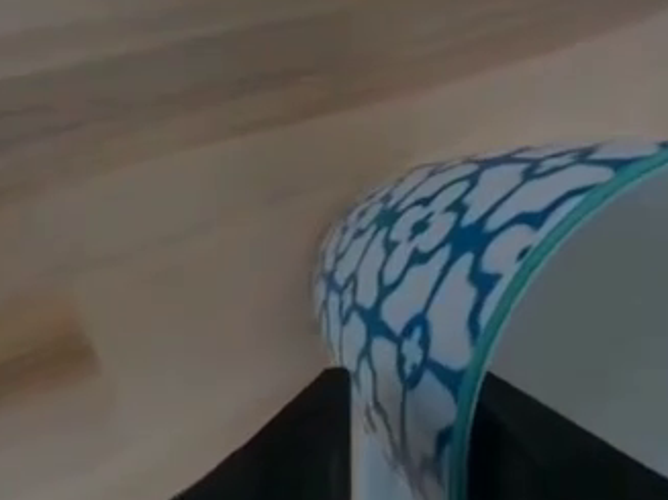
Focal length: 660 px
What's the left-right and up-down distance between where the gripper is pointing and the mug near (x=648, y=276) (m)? Right: 0.051 m, then up: 0.011 m.
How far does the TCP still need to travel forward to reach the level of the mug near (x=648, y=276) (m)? 0.033 m.
